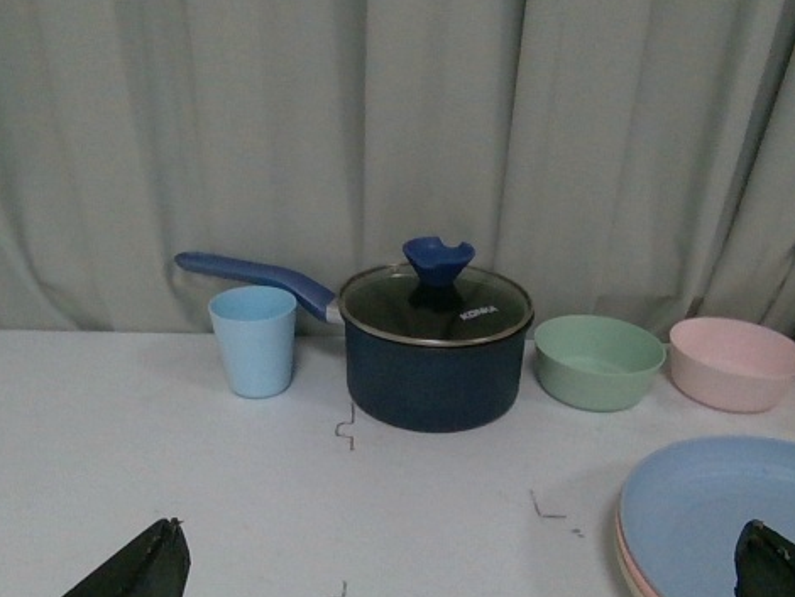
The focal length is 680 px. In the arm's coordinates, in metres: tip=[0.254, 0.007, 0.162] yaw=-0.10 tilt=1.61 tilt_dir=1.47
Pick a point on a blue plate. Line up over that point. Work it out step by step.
Blue plate: pixel (692, 496)
Where the gripper would land: below the image
Gap right in the image ≈ 0.218 m
Gap up in the image ≈ 0.307 m
Image right, in the arm's axes = (cos(yaw), sin(yaw)) = (cos(-0.10), sin(-0.10)) = (0.995, -0.100)
Image up, in the arm's axes = (-sin(yaw), cos(yaw)) = (0.100, 0.995)
Move = gap right * image right + gap up * image up = 0.218 * (0.995, -0.100) + 0.307 * (0.100, 0.995) = (0.248, 0.284) m
New position = tip + move = (0.254, 0.007) + (0.248, 0.284) = (0.502, 0.291) m
Length of the move = sqrt(0.248^2 + 0.284^2) = 0.377 m
Lined up before the move (within 0.02 m)? 0.377 >= 0.02, so no
